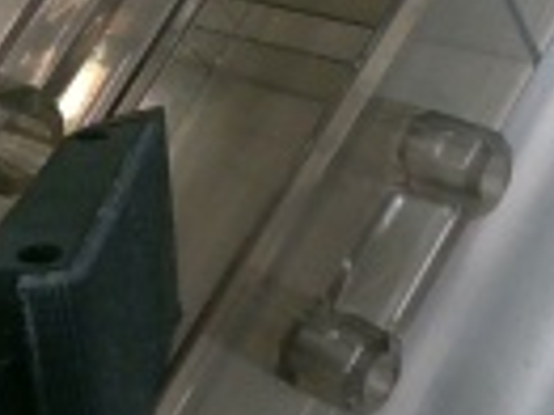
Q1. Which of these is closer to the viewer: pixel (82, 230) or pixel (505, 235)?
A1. Pixel (82, 230).

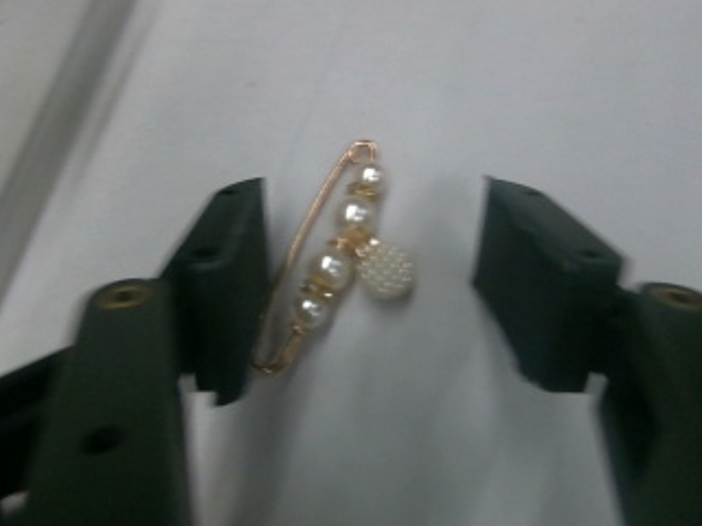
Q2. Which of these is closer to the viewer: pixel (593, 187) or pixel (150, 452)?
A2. Pixel (150, 452).

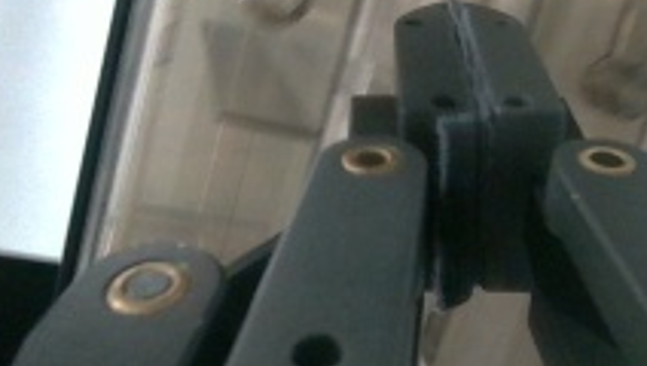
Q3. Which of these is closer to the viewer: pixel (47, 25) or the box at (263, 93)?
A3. The box at (263, 93).

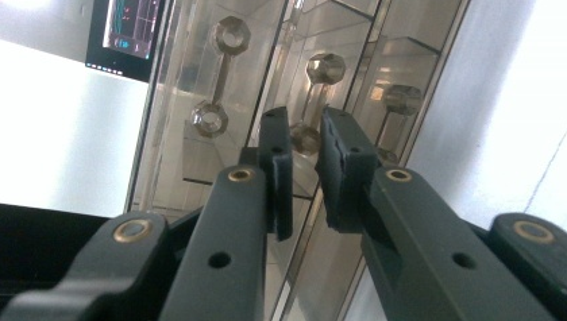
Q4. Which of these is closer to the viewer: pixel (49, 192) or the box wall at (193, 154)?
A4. The box wall at (193, 154).

